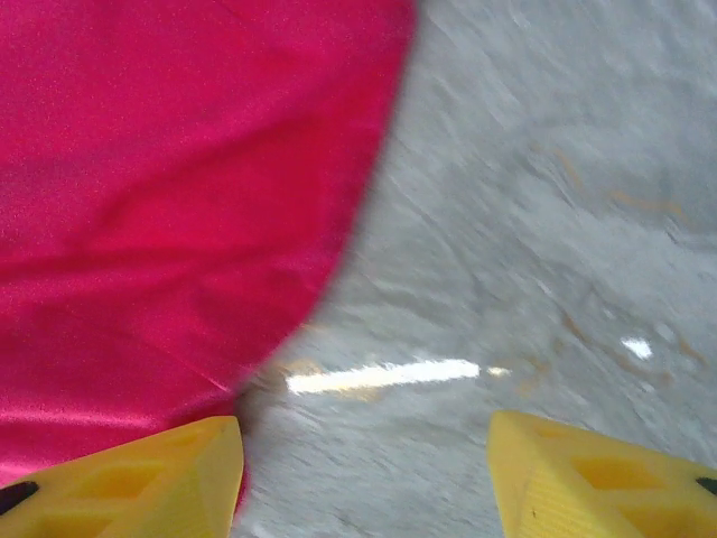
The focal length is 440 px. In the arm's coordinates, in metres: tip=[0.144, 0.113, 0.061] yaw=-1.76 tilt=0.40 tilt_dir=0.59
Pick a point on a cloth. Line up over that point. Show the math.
Cloth: pixel (191, 142)
Where the gripper would land: (410, 352)
Offset right in the picture: about -0.073 m
Offset up in the picture: about 0.069 m
Picture right, in the arm's axes = (cos(yaw), sin(yaw)) = (cos(-1.76), sin(-1.76)) = (-0.188, -0.982)
Picture up, in the arm's axes = (-sin(yaw), cos(yaw)) = (0.982, -0.188)
Move = offset right * picture right + offset up * picture up = -0.073 * (-0.188, -0.982) + 0.069 * (0.982, -0.188) = (0.081, 0.059) m
Target = tip + move = (0.144, 0.113) + (0.081, 0.059) = (0.225, 0.172) m
Distance to move = sqrt(0.081^2 + 0.059^2) = 0.100 m
Lined up before moving (within 0.02 m)? 0.100 >= 0.02, so no
